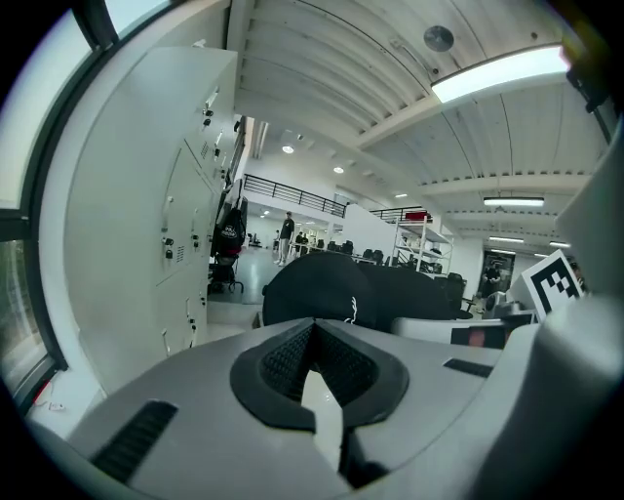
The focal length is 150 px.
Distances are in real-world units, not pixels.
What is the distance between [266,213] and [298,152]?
374.1 cm

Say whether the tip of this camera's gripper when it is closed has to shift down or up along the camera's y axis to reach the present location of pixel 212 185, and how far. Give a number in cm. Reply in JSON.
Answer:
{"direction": "up", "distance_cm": 43.3}

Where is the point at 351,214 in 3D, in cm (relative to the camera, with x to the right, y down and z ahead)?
(214.8, -183.4, 781.6)

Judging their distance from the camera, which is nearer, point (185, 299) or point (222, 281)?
point (185, 299)

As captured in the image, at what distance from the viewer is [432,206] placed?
317.0 centimetres

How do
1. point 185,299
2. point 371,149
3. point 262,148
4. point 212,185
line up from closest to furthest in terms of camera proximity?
point 185,299
point 212,185
point 371,149
point 262,148

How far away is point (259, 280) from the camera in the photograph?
2.71m

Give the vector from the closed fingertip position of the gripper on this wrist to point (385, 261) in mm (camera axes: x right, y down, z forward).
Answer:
(3185, 533, 5903)

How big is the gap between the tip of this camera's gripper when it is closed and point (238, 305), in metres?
1.90

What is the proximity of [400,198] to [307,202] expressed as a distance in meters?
6.28

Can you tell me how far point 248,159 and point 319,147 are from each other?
3607 mm

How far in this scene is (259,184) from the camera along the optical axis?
22.312 feet

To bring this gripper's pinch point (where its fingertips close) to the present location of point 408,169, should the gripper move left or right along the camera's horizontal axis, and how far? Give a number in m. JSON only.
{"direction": "right", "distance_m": 1.817}

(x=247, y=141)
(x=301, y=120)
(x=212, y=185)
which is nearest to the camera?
(x=212, y=185)

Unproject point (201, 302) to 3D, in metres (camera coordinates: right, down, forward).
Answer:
(-0.819, 0.403, 0.902)

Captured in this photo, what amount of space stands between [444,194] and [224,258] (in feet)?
13.92

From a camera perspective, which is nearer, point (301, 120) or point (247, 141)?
point (301, 120)

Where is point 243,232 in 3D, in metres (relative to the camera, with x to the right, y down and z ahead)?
(-0.887, -0.191, 1.788)

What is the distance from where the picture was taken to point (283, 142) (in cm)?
608.5

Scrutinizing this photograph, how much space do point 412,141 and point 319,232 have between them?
6992 mm

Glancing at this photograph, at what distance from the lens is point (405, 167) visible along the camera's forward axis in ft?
7.54

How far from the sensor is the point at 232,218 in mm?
1581

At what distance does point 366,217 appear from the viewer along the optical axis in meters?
7.18

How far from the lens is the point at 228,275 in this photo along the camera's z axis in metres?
1.80

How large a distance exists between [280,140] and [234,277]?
677.3 centimetres

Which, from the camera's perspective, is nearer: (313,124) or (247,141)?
(313,124)

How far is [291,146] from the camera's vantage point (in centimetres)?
582.2
